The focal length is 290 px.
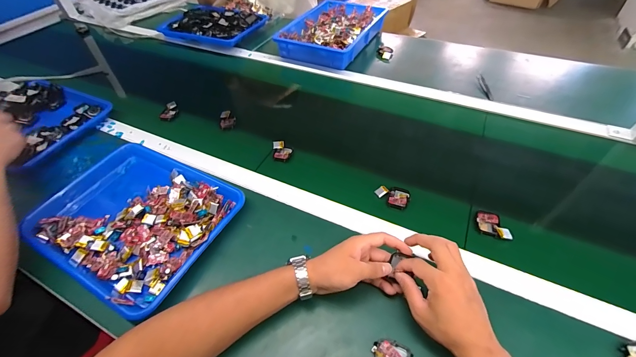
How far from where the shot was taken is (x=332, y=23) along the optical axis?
939 millimetres

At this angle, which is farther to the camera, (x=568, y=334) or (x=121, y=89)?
(x=121, y=89)

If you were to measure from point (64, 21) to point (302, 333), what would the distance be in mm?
1459

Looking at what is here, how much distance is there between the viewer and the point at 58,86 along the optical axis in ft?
2.42

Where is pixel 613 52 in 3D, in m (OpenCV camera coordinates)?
(1.921, -0.820, 1.903)

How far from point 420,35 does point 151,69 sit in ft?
6.24

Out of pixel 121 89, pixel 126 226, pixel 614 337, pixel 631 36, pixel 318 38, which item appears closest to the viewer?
pixel 614 337

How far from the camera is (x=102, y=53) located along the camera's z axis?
1.26 meters

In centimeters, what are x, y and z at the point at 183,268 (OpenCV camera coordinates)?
(-20.1, 13.5, 43.8)

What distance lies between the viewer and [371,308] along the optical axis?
413 millimetres

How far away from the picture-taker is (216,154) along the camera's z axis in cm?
68.2

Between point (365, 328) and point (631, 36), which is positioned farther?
point (631, 36)

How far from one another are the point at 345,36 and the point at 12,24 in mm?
1666

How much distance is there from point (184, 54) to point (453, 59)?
191.0 cm

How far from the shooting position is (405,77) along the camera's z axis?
2.25 meters

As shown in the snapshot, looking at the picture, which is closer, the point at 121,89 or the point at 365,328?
the point at 365,328

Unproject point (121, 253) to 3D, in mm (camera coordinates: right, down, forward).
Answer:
(-318, 122, 473)

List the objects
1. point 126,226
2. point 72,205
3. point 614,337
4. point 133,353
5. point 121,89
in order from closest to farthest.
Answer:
point 133,353 → point 614,337 → point 126,226 → point 72,205 → point 121,89

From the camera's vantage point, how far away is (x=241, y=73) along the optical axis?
1115 millimetres

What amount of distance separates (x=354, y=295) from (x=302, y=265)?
95mm

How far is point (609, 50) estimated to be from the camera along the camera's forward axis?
1899mm

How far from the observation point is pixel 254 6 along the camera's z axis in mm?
1057

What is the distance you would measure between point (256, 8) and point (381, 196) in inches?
35.30
